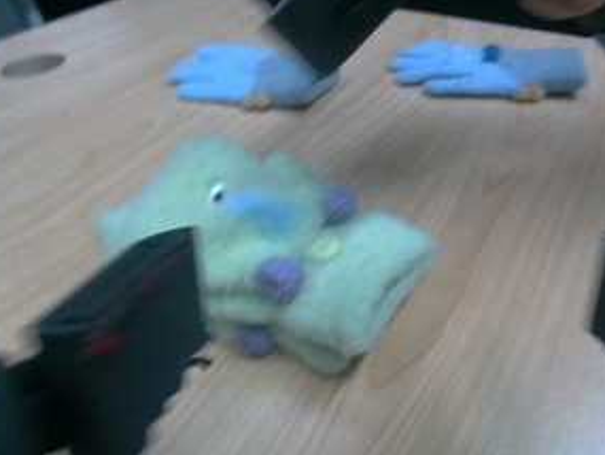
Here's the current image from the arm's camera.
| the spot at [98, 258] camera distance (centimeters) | 23 |
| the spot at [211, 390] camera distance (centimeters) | 17 |
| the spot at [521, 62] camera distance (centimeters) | 31 |
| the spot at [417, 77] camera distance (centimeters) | 32 |
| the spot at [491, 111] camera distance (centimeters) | 29 |
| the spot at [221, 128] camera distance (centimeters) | 31 |
